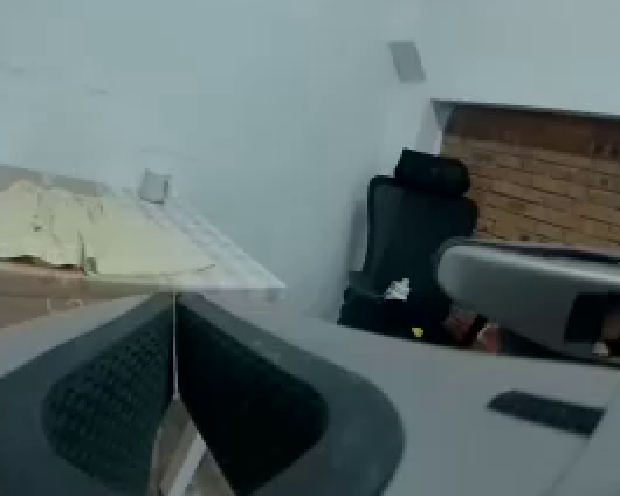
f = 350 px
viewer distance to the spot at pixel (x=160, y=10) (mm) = 817
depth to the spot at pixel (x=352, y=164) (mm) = 1628
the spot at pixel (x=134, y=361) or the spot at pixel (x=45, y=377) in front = spot at pixel (x=45, y=377)
